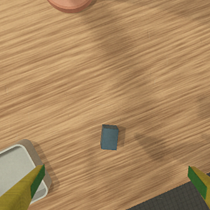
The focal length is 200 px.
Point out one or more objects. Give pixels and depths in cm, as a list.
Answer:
- tray [5, 172]: 34.8 cm
- block [109, 137]: 32.3 cm

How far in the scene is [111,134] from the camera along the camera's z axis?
1.060 ft

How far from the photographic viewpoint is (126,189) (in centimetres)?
37.1

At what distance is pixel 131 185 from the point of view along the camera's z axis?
0.37 meters

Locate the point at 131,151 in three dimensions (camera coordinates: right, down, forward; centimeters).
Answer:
(4.9, 8.6, 36.5)

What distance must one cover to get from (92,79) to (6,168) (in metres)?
0.21

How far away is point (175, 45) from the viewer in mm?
354

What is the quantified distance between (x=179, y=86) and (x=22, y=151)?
0.31 metres

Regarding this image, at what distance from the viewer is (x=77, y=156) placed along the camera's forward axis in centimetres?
35.8

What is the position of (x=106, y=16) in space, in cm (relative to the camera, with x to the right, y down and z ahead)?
(0.3, -15.5, 34.0)

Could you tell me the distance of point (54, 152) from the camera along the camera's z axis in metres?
0.35

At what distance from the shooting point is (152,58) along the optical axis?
0.35m

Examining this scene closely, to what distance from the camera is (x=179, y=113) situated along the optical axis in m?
0.37
